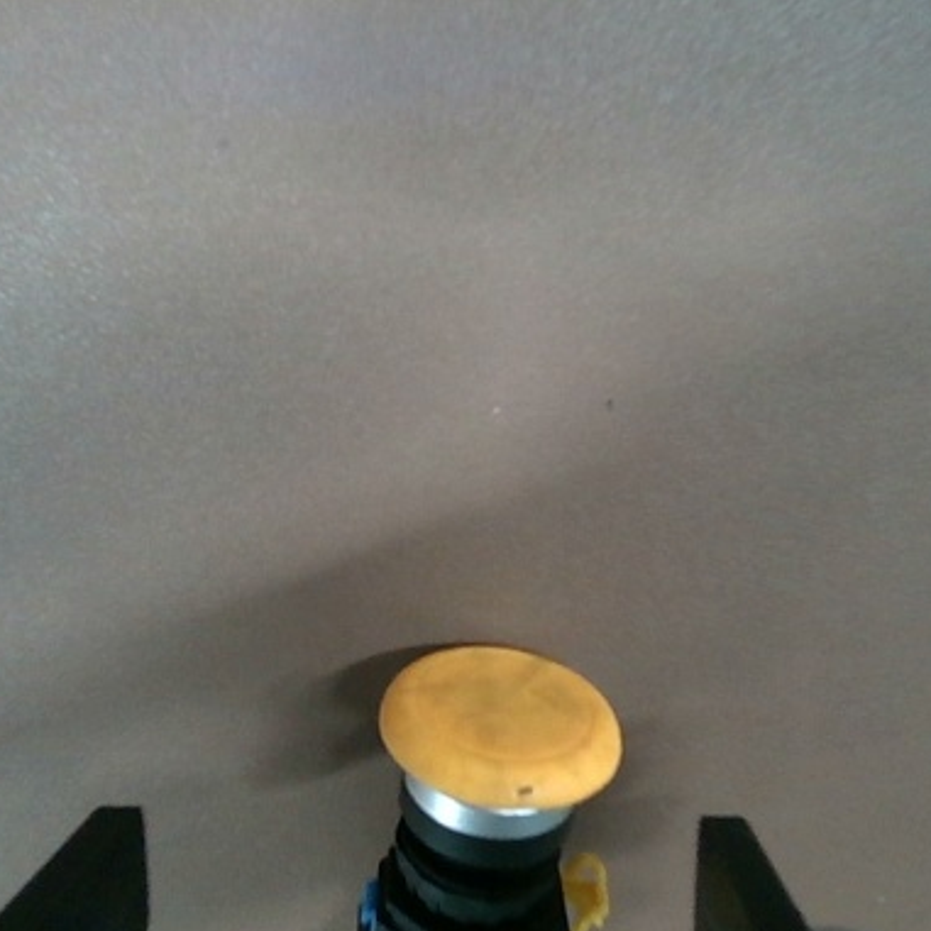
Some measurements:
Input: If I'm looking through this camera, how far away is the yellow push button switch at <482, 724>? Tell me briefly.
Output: Estimated at 0.147m.
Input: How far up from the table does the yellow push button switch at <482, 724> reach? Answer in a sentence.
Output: I'd say 0.034m.
